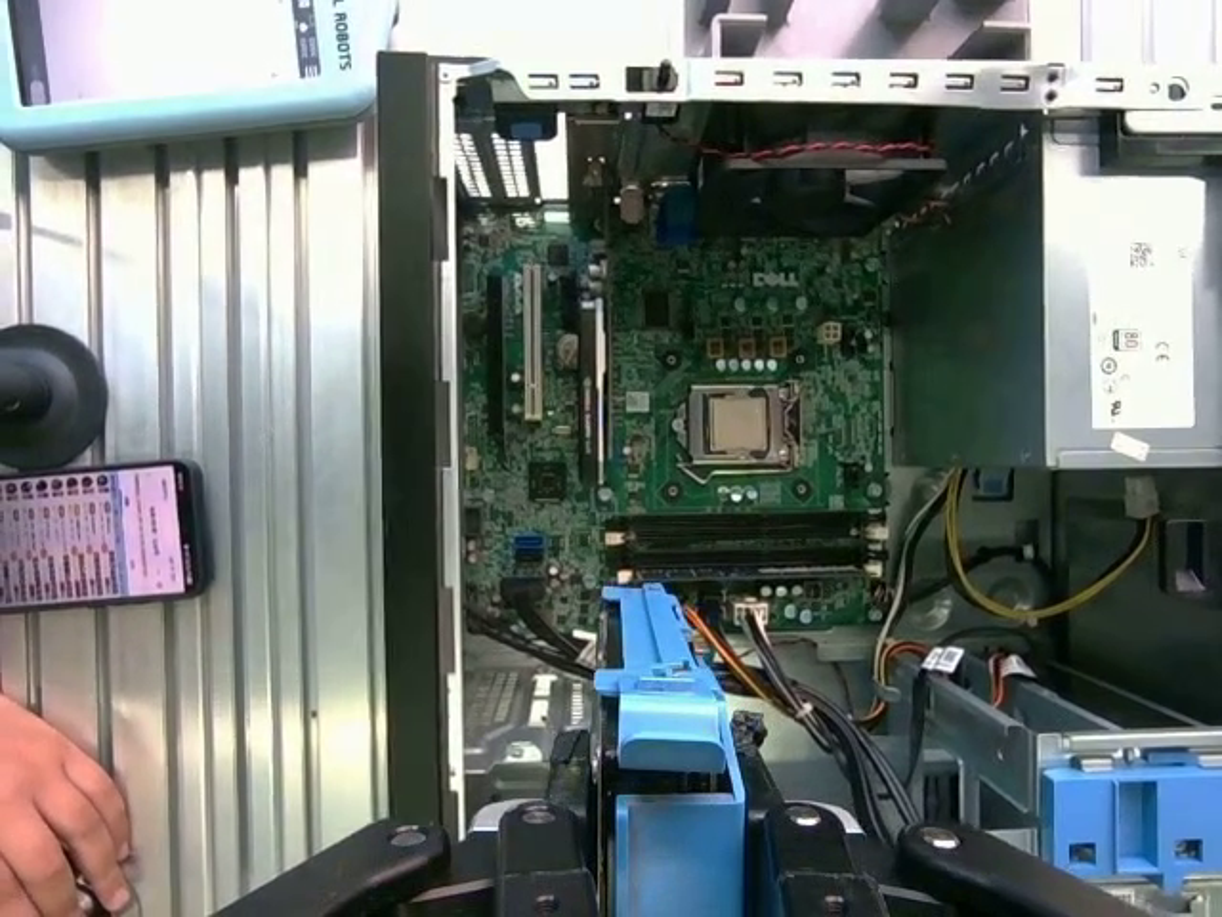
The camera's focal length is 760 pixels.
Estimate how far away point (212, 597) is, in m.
0.44
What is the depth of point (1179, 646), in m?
0.35
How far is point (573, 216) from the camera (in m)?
0.43
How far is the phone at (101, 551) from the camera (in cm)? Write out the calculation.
True size ≈ 7.8 cm
Opposite edges: (95, 468), (105, 605)
Apparent size = √((105 - 95)² + (605 - 468)²) = 137 px
Distance from the camera = focal length × true size / apparent size = 760 × 7.8 / 137 = 43.3 cm
